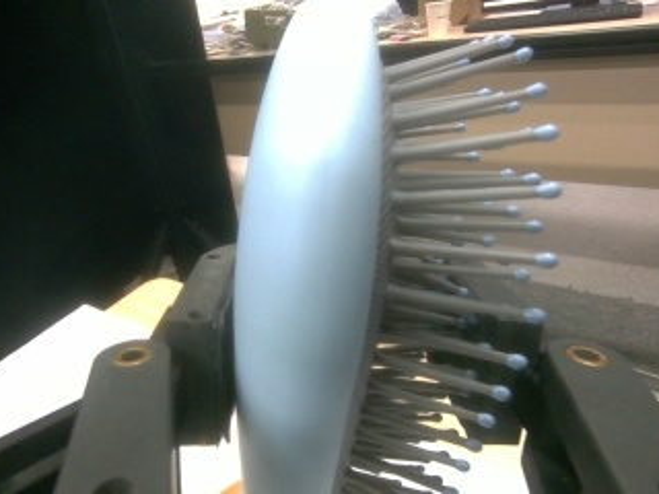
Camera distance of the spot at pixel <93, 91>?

1215 mm

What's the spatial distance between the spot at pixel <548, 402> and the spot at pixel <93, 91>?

1420 mm

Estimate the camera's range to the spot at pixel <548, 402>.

74 mm

